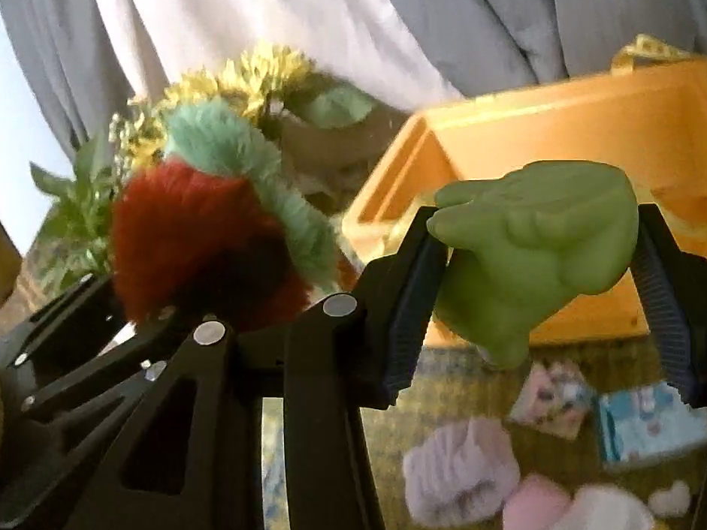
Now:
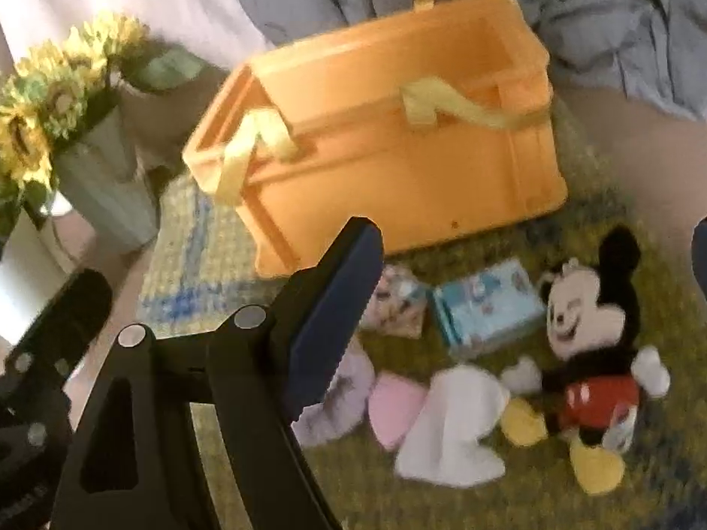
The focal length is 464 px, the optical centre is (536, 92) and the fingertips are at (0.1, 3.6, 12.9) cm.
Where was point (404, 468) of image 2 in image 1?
out of view
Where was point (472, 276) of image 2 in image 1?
[644, 388]
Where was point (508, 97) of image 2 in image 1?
out of view
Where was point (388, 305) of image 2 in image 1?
[548, 406]
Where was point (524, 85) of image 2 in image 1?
out of view
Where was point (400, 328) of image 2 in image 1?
[555, 429]
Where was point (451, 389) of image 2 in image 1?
[596, 508]
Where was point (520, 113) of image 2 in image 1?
out of view
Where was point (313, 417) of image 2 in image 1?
[443, 506]
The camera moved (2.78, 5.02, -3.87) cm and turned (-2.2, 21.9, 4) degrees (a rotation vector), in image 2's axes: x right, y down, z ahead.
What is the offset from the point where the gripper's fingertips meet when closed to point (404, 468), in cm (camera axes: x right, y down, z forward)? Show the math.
Match in image 1: out of view, so can't triangulate
Depth by eye: about 19.1 cm
Right of the camera: about -7.5 cm
Down from the camera: about 21.4 cm
Offset = (right, down, depth) - fingertips = (-7.5, 21.4, 19.1) - (0.1, 3.6, 12.9) = (-7.6, 17.8, 6.2) cm
Between the fingers? no
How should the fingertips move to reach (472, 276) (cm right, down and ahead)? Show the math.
Match in image 1: (644, 388)
Lens distortion: too large to triangulate
Depth by eye: about 30.6 cm
Right of the camera: about -4.5 cm
Down from the camera: about 12.9 cm
Offset = (right, down, depth) - fingertips = (-4.5, 12.9, 30.6) - (0.1, 3.6, 12.9) = (-4.6, 9.3, 17.7) cm
Between the fingers? no
